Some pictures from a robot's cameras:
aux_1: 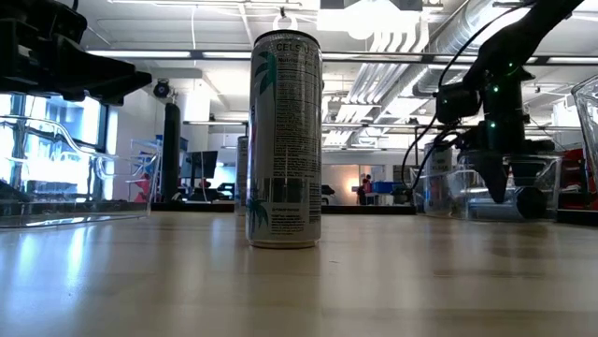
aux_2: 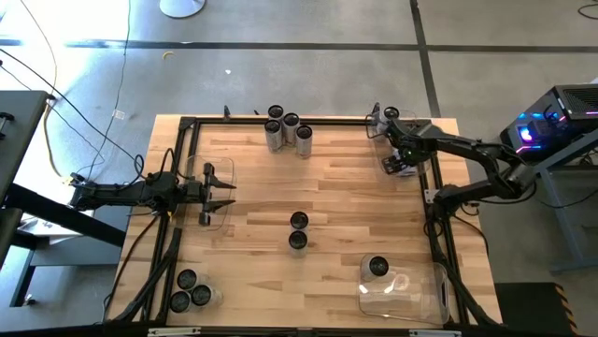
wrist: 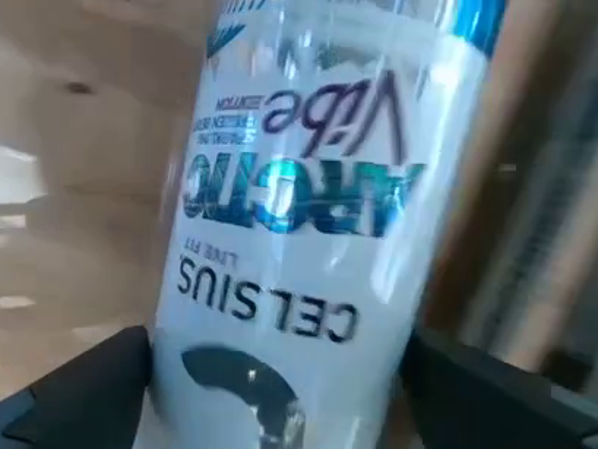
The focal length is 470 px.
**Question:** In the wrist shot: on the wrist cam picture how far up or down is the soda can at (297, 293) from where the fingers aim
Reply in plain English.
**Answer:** Seen from the wrist camera, the soda can at (297, 293) sits off the gripper axis vertically, at 2.3 cm up.

